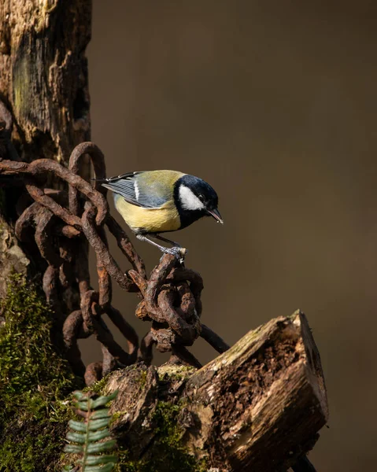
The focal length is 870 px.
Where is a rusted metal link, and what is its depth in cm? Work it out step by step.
Pixel: (105, 252)
Endpoints: (83, 214), (128, 291)
Span in pixels = √((128 − 83)² + (291 − 214)²) = 89 px
Physical span ≈ 9.6 cm
Depth = focal length × physical span / span in pixels = 870 × 9.6 / 89 = 93.8 cm
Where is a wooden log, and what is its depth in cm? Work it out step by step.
Pixel: (231, 401)
Endpoints: (115, 423), (324, 385)
Span in pixels = √((324 − 115)² + (423 − 385)²) = 212 px
Physical span ≈ 20.1 cm
Depth = focal length × physical span / span in pixels = 870 × 20.1 / 212 = 82.5 cm
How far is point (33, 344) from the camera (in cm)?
96.9
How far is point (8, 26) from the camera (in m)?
1.07
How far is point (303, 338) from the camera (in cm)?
81.7
